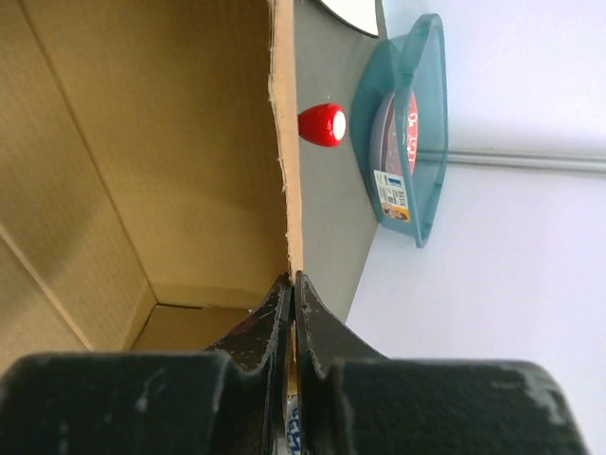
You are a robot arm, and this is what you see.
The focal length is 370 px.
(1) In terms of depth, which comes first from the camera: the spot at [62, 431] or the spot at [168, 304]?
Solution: The spot at [62, 431].
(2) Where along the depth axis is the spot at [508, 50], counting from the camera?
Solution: 57.2 cm.
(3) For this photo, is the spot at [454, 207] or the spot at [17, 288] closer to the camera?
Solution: The spot at [17, 288].
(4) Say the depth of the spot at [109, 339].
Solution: 19.7 cm.
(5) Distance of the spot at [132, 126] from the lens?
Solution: 17.3 cm.
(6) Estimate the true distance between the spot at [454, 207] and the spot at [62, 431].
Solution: 77.9 cm.
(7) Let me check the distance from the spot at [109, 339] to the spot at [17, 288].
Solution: 6.1 cm.
